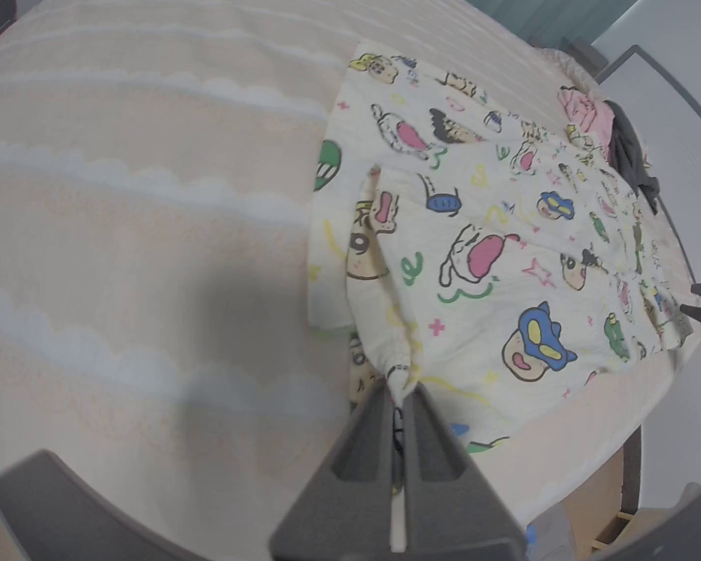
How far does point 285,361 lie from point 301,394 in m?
0.013

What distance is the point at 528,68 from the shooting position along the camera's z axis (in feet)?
1.388

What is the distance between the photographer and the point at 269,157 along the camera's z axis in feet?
0.401

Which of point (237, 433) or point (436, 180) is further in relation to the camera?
point (436, 180)

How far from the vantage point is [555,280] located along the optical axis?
130 mm

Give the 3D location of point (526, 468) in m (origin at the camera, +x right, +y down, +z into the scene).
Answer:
(0.088, 0.106, 0.101)

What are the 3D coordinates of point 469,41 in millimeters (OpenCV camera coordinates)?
(211, -457, 327)

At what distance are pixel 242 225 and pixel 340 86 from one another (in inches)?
5.15

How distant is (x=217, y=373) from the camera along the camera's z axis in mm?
87

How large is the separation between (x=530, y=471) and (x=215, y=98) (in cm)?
27.8

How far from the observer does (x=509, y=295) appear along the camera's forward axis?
0.379ft

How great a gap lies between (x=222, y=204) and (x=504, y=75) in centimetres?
49.2

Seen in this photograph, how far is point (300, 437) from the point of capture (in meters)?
0.087

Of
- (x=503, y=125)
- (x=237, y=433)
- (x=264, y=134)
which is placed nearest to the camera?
(x=237, y=433)

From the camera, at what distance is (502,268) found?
0.401 ft

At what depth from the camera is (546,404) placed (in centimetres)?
10.0

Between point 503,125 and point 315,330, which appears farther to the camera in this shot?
point 503,125

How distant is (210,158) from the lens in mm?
112

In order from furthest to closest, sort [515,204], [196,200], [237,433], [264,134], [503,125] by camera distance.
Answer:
1. [503,125]
2. [515,204]
3. [264,134]
4. [196,200]
5. [237,433]

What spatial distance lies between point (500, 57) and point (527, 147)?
1.281 ft

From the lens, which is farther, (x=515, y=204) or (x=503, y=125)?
(x=503, y=125)

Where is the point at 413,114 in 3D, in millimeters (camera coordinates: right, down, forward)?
(44, -126, 166)
